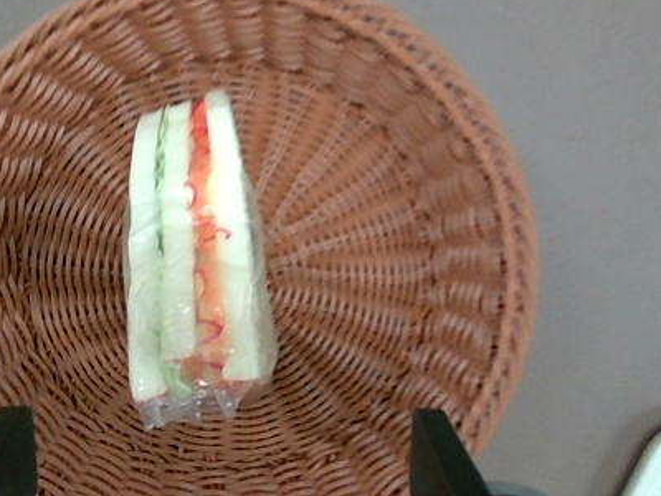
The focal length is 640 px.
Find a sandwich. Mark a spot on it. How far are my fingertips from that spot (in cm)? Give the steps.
Where the fingertips would meet: at (227, 419), depth: about 16.3 cm
Sandwich: at (192, 255), depth: about 24.9 cm
Ahead = object depth - fingertip depth = 24.9 - 16.3 = 8.6 cm
Right of the fingertips: about -2.0 cm
Down from the fingertips: about -3.6 cm
Straight-line distance = sqrt(ahead^2 + right^2 + down^2) = sqrt(8.6^2 + (-2.0)^2 + (-3.6)^2) = 9.5 cm
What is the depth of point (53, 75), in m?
0.30
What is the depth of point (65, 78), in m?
0.30
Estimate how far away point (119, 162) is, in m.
0.33
